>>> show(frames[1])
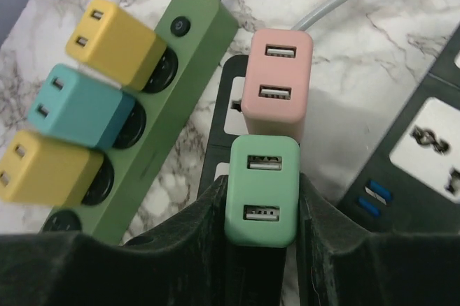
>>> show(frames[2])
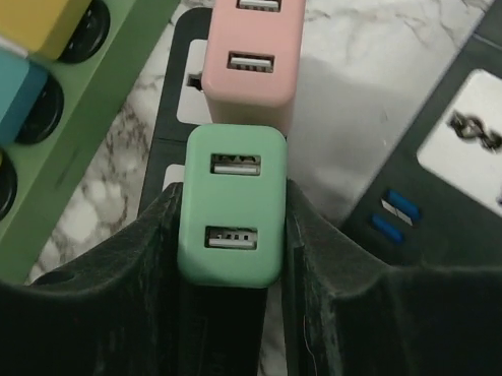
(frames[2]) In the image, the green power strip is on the left.
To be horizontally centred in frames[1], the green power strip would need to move right.
